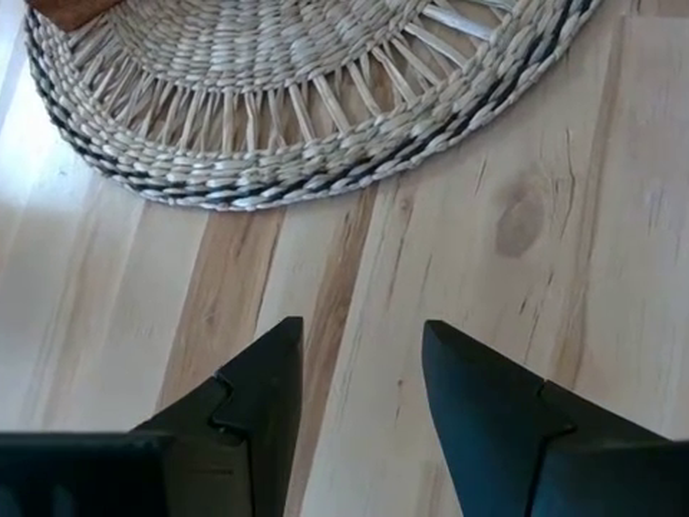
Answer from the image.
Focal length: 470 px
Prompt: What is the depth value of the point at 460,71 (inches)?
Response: 8.3

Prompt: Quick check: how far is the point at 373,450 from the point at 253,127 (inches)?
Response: 6.4

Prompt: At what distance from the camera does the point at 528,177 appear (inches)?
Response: 7.9

